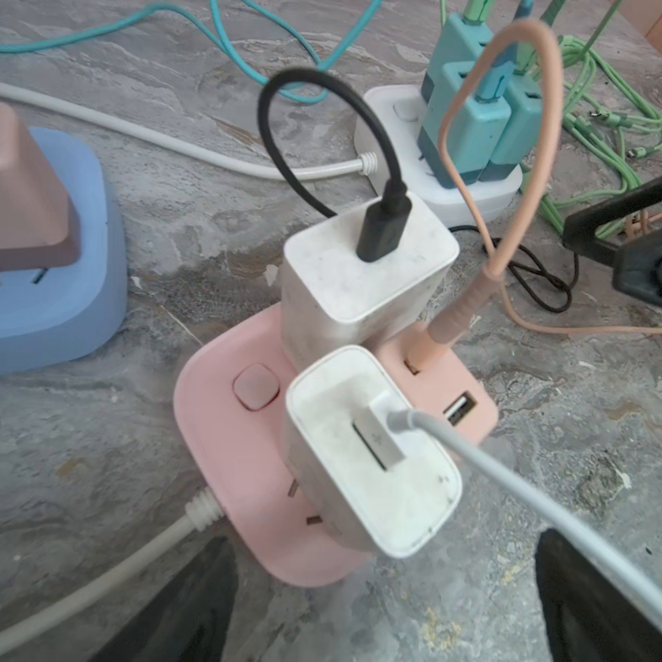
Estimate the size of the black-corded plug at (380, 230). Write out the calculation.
Physical size ≈ 2.3 cm
Edges: (370, 261), (399, 180)
Size in pixels = √((399 − 370)² + (261 − 180)²) = 86 px
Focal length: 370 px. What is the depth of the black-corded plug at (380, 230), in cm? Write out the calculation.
Distance from the camera = focal length × physical size ÷ size in pixels = 370 × 2.3 ÷ 86 = 9.9 cm
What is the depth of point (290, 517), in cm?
13.3
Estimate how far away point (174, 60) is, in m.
0.244
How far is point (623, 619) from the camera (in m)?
0.065
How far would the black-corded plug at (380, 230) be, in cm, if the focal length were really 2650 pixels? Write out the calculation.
Distance from the camera = focal length × physical size ÷ size in pixels = 2650 × 2.3 ÷ 86 = 70.9 cm
